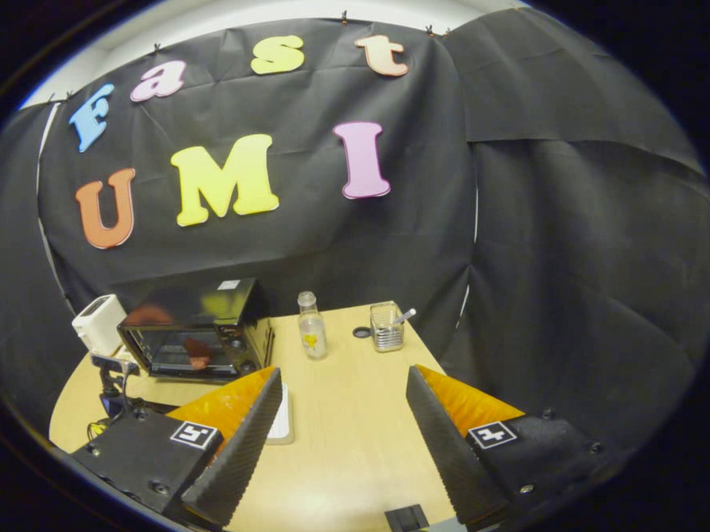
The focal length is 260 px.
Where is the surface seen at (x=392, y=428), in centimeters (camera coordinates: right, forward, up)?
(7.3, 36.2, -32.5)

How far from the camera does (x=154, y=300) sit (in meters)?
0.50

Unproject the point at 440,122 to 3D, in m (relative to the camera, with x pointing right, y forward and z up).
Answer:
(0.321, 0.756, 0.596)

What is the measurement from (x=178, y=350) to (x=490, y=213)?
3.542 feet

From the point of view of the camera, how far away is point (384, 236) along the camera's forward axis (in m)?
0.85

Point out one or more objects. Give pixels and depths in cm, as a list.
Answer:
- oven (196, 330): 40.7 cm

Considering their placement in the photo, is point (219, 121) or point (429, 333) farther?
point (429, 333)

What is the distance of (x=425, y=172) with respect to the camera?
0.81 m

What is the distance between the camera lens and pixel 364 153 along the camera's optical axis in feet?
2.44

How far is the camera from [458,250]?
0.93 meters

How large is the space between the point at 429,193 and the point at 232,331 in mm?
769

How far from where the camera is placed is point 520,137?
1.839ft

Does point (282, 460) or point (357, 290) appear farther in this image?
point (357, 290)

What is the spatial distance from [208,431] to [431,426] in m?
0.10

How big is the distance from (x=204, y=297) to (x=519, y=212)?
92.7 cm

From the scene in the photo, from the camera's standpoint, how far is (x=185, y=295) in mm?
529

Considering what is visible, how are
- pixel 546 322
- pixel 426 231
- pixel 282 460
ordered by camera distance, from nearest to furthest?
pixel 282 460
pixel 546 322
pixel 426 231

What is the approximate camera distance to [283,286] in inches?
32.75
